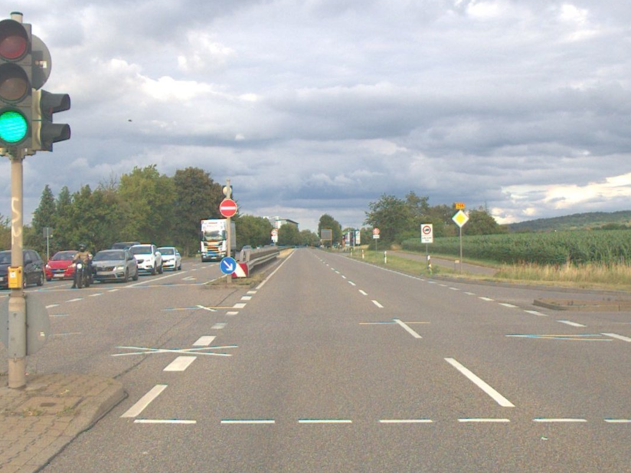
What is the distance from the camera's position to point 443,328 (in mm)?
17871

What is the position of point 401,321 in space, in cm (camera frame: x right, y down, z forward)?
(175, 165, 1949)

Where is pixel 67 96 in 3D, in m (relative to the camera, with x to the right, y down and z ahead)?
(-2.40, -1.29, 9.23)

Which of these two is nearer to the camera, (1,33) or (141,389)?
(1,33)

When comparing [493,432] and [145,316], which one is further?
[145,316]

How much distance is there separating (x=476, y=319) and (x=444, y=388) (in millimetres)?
10055

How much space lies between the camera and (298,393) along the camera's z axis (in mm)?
10072

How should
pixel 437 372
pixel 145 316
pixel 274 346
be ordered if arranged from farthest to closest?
pixel 145 316 > pixel 274 346 > pixel 437 372

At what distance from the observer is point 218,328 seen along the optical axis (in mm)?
17660

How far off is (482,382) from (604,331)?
7.65 meters

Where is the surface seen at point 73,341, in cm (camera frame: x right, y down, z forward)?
(-395, 163, 1557)

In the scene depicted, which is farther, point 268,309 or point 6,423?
point 268,309

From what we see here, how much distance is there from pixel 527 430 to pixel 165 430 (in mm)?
3011

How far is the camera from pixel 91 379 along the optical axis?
32.1ft

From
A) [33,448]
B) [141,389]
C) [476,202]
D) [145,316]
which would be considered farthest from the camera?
[476,202]

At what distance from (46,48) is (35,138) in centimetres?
91

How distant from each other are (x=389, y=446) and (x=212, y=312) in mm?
14534

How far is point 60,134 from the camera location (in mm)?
9056

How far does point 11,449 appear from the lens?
706cm

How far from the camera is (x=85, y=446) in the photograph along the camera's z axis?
730 cm

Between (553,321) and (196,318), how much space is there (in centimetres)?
744

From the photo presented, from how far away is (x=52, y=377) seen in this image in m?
9.99

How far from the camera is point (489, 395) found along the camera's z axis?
32.1 ft
